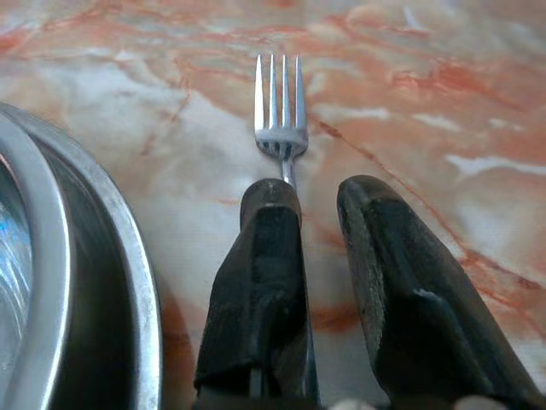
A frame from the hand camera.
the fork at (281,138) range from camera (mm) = 144
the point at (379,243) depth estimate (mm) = 65
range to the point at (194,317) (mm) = 102
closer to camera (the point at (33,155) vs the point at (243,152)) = point at (33,155)
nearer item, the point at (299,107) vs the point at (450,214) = point at (450,214)
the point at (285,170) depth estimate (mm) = 137
